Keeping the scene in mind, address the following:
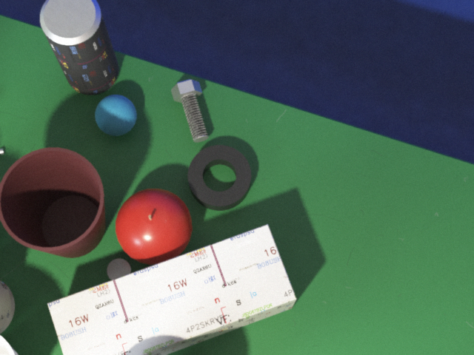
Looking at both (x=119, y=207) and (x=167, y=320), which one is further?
(x=119, y=207)

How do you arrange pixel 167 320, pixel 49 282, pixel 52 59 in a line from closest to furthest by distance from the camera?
pixel 167 320
pixel 49 282
pixel 52 59

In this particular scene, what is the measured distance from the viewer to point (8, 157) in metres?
0.902

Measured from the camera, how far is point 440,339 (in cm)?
85.6

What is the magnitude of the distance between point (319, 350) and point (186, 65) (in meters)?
1.085

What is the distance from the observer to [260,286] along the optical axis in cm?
79.9

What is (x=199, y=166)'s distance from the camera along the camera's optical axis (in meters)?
0.880

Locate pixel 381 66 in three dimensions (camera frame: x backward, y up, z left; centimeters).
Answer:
(-154.8, 18.7, -24.3)

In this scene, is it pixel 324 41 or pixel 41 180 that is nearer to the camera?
pixel 41 180

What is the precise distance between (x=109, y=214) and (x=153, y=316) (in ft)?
0.449

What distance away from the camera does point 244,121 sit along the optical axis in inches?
35.89

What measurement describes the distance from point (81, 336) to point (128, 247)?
0.091 metres

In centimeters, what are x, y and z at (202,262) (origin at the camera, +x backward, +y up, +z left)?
(-80.4, -7.5, 3.0)

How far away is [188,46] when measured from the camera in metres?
1.750

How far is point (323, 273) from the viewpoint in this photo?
87.2cm

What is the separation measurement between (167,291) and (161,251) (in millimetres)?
42

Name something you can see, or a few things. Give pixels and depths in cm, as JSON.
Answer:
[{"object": "box", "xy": [178, 300], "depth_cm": 79.6}]

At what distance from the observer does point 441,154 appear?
2.964 ft
